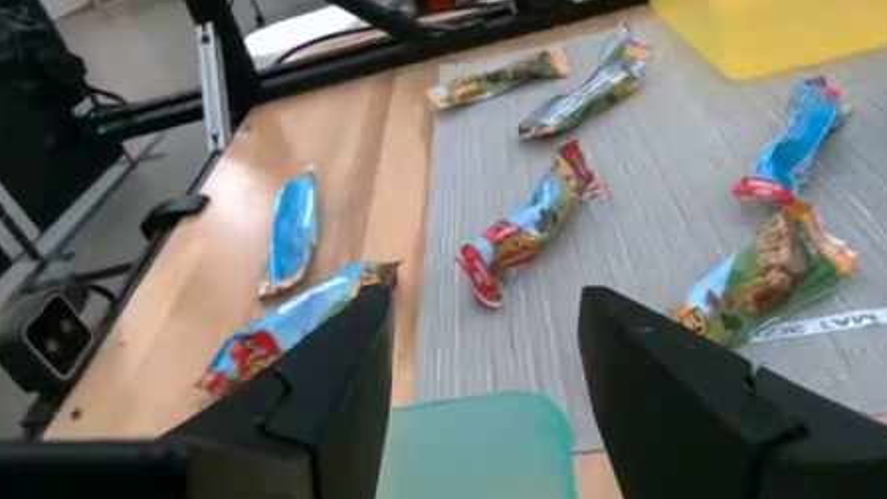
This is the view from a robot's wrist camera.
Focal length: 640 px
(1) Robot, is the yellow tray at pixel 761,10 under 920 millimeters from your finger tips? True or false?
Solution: True.
